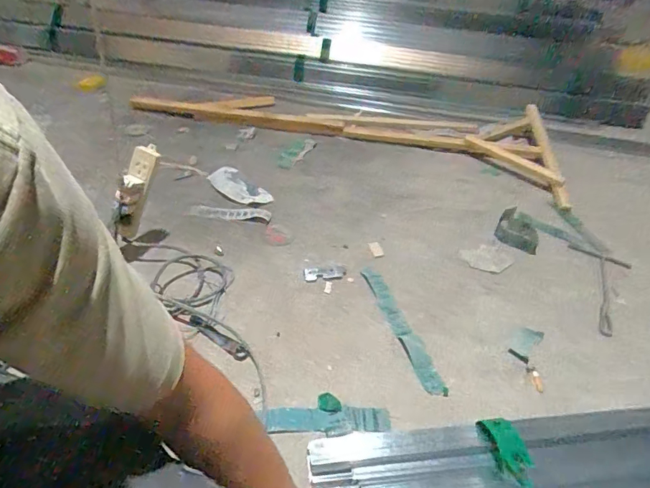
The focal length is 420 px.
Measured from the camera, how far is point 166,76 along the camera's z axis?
176.3cm

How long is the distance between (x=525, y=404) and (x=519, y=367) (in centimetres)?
8.2

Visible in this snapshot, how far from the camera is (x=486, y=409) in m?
0.73

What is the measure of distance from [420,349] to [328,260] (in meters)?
0.31

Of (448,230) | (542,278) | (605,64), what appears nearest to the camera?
(542,278)

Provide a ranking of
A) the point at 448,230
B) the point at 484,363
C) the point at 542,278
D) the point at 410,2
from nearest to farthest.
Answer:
the point at 484,363 < the point at 542,278 < the point at 448,230 < the point at 410,2

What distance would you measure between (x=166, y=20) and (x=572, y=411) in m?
2.04

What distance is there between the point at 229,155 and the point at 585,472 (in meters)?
1.18

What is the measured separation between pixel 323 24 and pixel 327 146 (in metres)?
1.09

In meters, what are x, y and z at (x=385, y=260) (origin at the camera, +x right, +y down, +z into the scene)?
(0.147, 0.041, 1.023)

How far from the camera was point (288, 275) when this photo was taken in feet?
3.18

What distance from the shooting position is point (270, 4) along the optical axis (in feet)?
6.78

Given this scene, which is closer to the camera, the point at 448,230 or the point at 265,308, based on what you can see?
the point at 265,308

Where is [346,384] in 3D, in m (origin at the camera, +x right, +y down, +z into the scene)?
(0.040, 0.255, 0.768)

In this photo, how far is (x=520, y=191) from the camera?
1.29 meters

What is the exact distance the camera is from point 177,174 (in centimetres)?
125.6

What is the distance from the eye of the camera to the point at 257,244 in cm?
105.5

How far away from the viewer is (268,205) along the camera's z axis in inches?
44.91

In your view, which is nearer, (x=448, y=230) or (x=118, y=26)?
(x=448, y=230)

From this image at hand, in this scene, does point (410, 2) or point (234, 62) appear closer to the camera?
point (234, 62)

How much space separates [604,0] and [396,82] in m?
1.27

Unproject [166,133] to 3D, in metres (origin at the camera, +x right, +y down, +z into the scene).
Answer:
(-0.540, -0.374, 1.437)

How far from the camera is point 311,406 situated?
2.370ft
